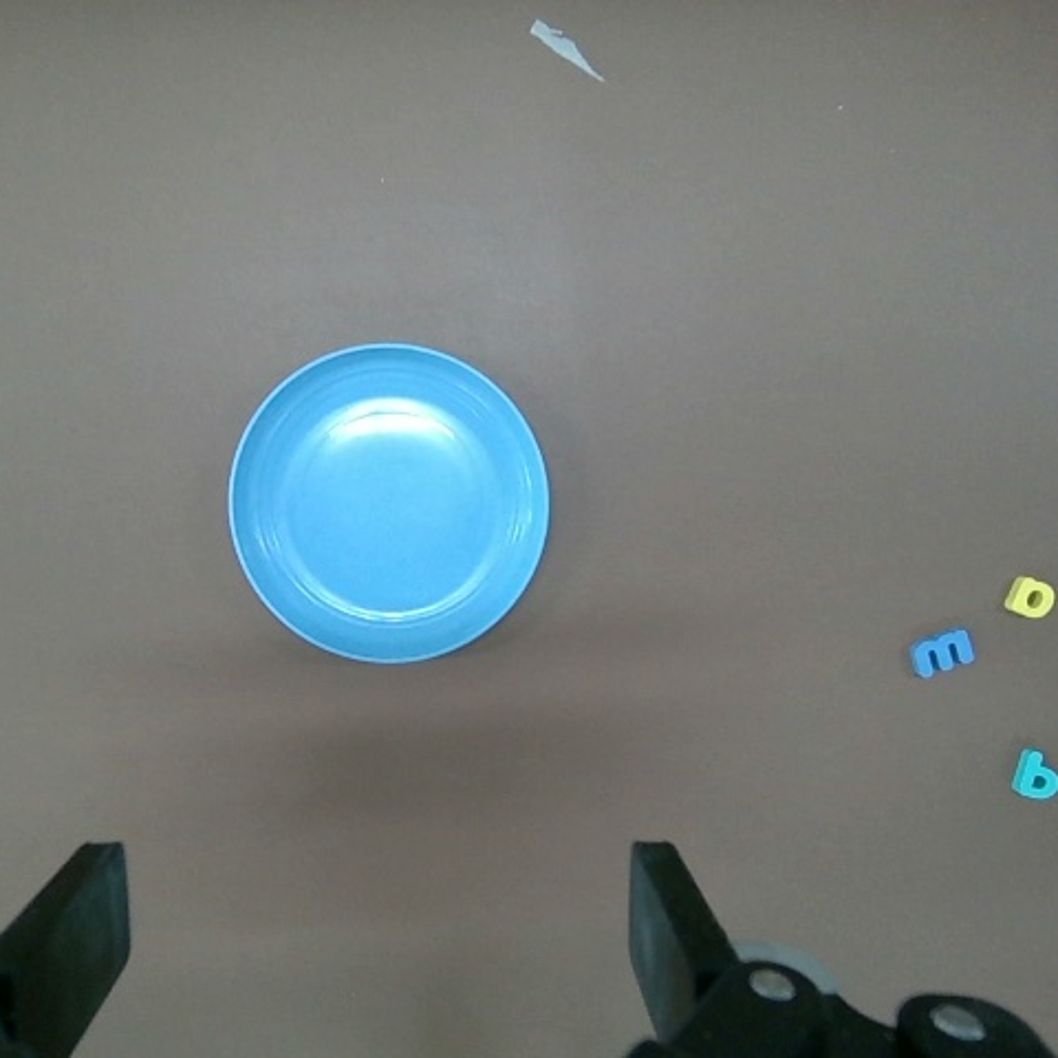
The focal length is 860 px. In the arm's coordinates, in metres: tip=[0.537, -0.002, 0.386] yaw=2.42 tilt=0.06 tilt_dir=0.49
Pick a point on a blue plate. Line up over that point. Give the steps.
Blue plate: at (386, 505)
Going straight down, the gripper lands at: (431, 550)
Error right in the picture ≈ -0.028 m
Error up in the picture ≈ 0.029 m
Picture right, in the arm's axes = (cos(yaw), sin(yaw)) = (cos(2.42), sin(2.42)) = (-0.751, 0.661)
Picture up, in the arm's axes = (-sin(yaw), cos(yaw)) = (-0.661, -0.751)
Move = error right × picture right + error up × picture up = -0.028 × (-0.751, 0.661) + 0.029 × (-0.661, -0.751) = (0.002, -0.040) m
Target = tip + move = (0.537, -0.002) + (0.002, -0.040) = (0.539, -0.042) m
Length of the move = √(0.002² + (-0.040)²) = 0.040 m
Lined up before the move (within 0.02 m)? 0.040 ≥ 0.02, so no
